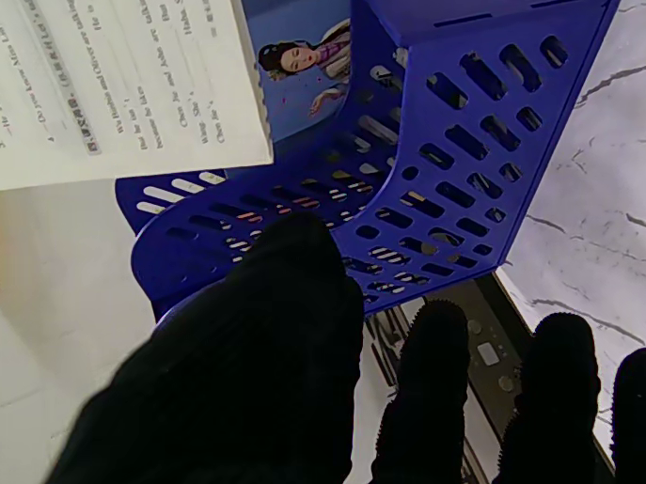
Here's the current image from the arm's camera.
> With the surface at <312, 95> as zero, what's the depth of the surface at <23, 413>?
0.225 metres behind.
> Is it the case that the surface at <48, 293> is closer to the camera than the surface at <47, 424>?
no
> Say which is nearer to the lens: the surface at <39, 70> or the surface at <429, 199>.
The surface at <39, 70>.
